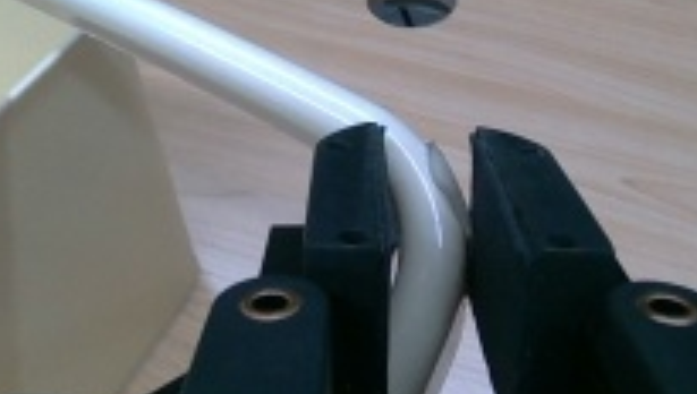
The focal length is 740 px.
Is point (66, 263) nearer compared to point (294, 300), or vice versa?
point (294, 300)

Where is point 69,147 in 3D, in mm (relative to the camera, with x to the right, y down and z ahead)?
(-75, -14, 200)

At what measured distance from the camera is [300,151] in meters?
0.343

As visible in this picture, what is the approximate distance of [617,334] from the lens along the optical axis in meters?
0.068

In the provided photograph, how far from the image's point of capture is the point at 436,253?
0.089 m

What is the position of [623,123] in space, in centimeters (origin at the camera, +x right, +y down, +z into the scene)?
(12.9, -3.4, 34.0)

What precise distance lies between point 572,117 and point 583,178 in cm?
3.7

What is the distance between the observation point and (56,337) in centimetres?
23.2

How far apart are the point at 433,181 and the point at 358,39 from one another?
0.305 meters

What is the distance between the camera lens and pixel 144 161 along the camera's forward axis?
0.776 ft

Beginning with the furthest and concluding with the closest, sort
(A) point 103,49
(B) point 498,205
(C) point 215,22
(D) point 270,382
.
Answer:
(C) point 215,22
(A) point 103,49
(B) point 498,205
(D) point 270,382

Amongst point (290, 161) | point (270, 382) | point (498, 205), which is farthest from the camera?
point (290, 161)

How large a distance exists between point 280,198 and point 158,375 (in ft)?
0.292

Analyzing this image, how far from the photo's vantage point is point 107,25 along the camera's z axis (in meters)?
0.121

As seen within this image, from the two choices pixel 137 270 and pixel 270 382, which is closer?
pixel 270 382

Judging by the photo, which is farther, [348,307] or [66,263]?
[66,263]

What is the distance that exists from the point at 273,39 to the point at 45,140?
0.708 ft

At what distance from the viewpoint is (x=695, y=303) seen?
7.0 cm

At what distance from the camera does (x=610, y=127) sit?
0.340m

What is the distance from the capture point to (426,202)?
0.298 ft

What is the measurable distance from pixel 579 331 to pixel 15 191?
156mm

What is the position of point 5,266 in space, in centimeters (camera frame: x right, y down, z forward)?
(-9.0, 1.8, 19.7)

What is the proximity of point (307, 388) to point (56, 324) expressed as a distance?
0.627ft
